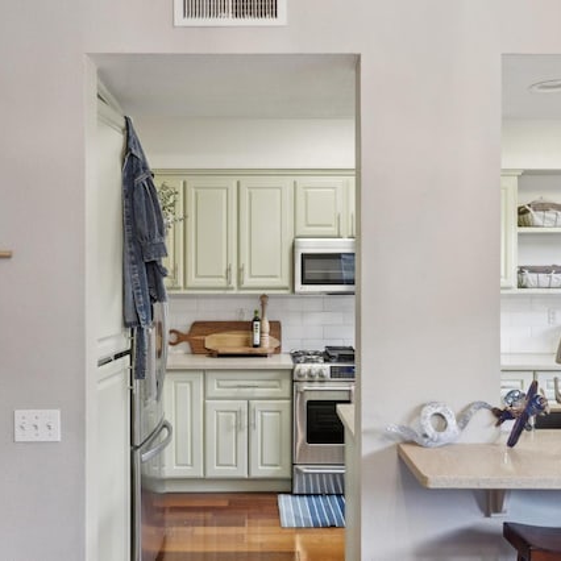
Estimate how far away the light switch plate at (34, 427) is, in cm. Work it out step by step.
Edges: (13, 425), (61, 425)
Actual size ≈ 16.0 cm
Size in pixels = 61 - 13 = 48 px
Focal length ≈ 570 px
Depth = focal length · actual size / size in pixels = 570 · 16.0 / 48 = 190.0 cm
